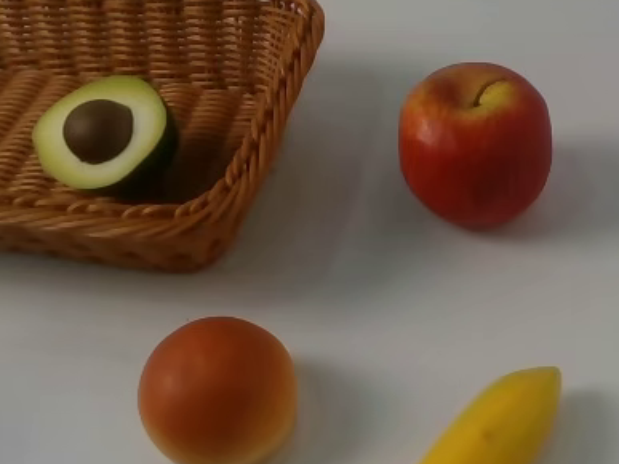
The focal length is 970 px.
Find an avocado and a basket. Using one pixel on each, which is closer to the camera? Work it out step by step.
Avocado: pixel (104, 140), depth ≈ 50.0 cm
Basket: pixel (226, 48), depth ≈ 58.0 cm
Depths: 50.0 < 58.0
Closer: avocado
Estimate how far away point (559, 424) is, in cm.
43.7
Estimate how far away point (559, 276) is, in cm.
49.5
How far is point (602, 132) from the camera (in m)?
0.57
